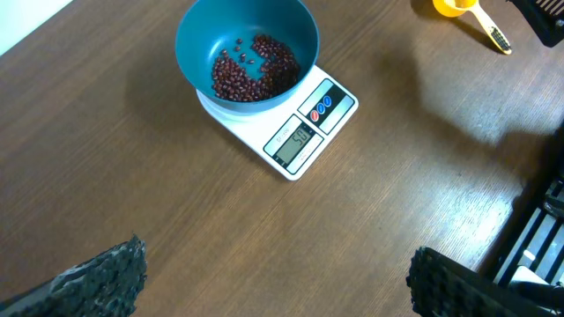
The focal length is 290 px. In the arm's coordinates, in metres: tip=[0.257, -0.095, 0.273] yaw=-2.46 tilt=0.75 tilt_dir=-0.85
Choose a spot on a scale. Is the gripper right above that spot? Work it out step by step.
Scale: at (288, 132)
Going straight down, the gripper lands at: (287, 249)
Gap right in the image ≈ 0.000 m
Gap up in the image ≈ 0.153 m
Image right, in the arm's axes = (cos(yaw), sin(yaw)) = (cos(-2.46), sin(-2.46)) = (-0.777, -0.630)
Image up, in the arm's axes = (-sin(yaw), cos(yaw)) = (0.630, -0.777)
Move = gap right × image right + gap up × image up = 0.000 × (-0.777, -0.630) + 0.153 × (0.630, -0.777) = (0.096, -0.119) m
Target = tip + move = (0.257, -0.095) + (0.096, -0.119) = (0.353, -0.214) m
Distance to move = √(0.096² + (-0.119)²) = 0.153 m
Lined up (within 0.02 m)? 0.153 ≥ 0.02, so no
